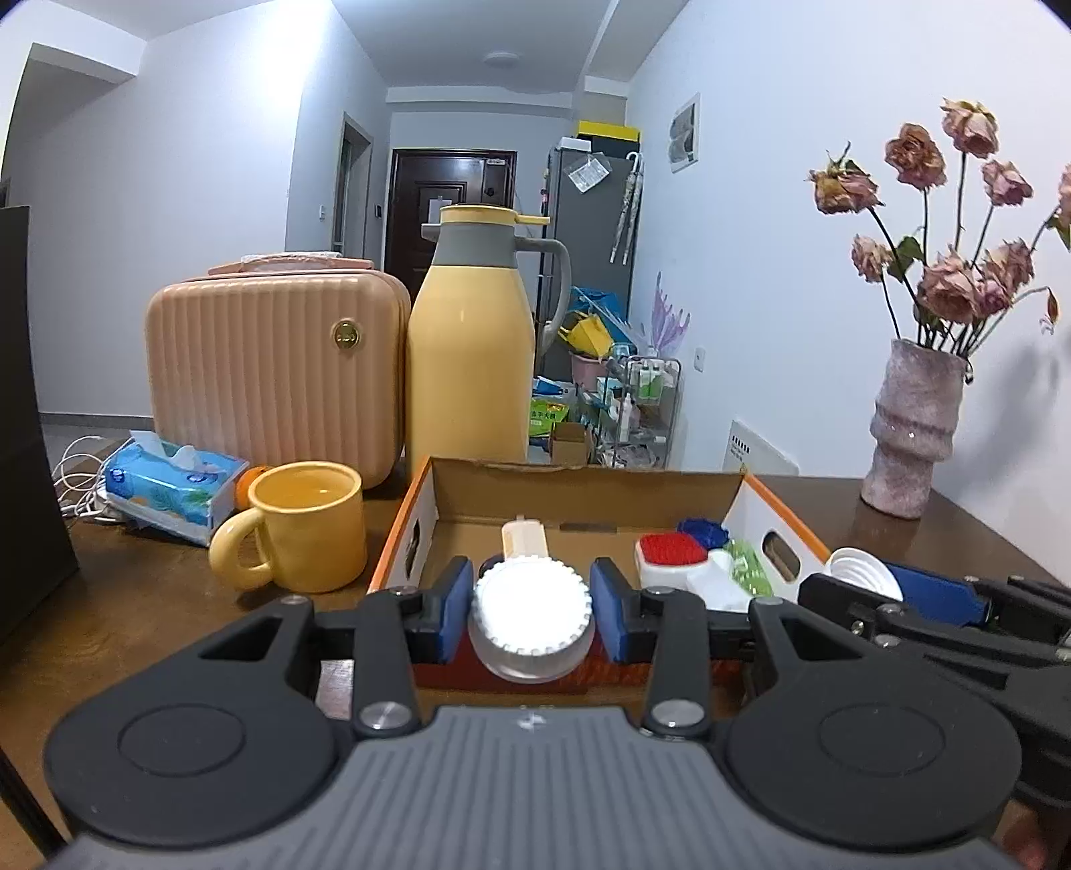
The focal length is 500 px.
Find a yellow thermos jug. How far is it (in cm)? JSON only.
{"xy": [472, 342], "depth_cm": 47.8}
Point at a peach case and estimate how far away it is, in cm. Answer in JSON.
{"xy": [275, 365], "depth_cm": 45.5}
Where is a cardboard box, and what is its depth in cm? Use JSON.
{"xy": [590, 486], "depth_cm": 48.5}
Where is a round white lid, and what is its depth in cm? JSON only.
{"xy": [533, 620], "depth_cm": 12.5}
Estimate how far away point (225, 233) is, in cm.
221.2
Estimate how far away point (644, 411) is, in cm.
212.9
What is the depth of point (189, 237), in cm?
218.5
